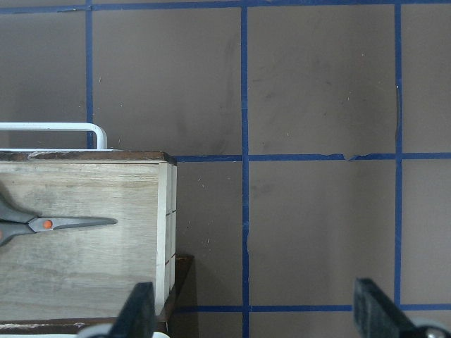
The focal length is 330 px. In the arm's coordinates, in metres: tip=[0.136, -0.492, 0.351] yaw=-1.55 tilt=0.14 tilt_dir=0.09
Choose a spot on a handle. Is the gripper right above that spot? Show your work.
Handle: at (5, 126)
Where the gripper would land: (239, 215)
Offset right in the image ≈ -0.264 m
Offset up in the image ≈ 0.121 m
Image right, in the arm's axes = (cos(yaw), sin(yaw)) = (cos(-1.55), sin(-1.55)) = (0.021, -1.000)
Image up, in the arm's axes = (-sin(yaw), cos(yaw)) = (1.000, 0.021)
Move = offset right · image right + offset up · image up = -0.264 · (0.021, -1.000) + 0.121 · (1.000, 0.021) = (0.115, 0.267) m
Goal = tip + move = (0.136, -0.492) + (0.115, 0.267) = (0.251, -0.225) m
Distance to move = √(0.115² + 0.267²) = 0.291 m
Lined up (within 0.02 m)? 0.291 ≥ 0.02, so no
